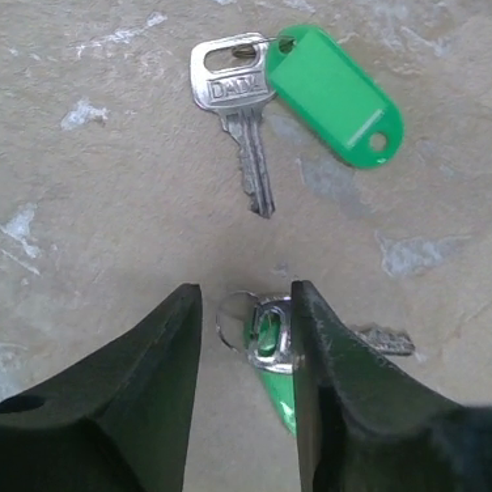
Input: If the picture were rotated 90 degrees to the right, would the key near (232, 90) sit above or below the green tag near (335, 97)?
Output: Above
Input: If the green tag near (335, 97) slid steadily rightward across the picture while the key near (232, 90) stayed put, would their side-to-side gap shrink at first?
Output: No
